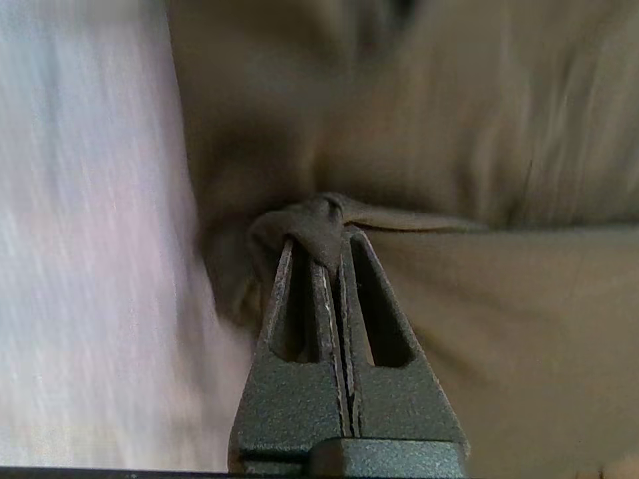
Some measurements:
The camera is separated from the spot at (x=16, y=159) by 10.6 cm.
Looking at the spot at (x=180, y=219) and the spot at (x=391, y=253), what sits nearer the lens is the spot at (x=180, y=219).
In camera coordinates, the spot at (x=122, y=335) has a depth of 13.2 cm.
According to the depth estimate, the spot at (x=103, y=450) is 14.3 cm from the camera.
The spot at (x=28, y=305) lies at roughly 11.7 cm from the camera.
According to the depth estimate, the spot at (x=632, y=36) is 19.8 cm from the camera.
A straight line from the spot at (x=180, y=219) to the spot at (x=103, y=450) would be 8.6 cm long.
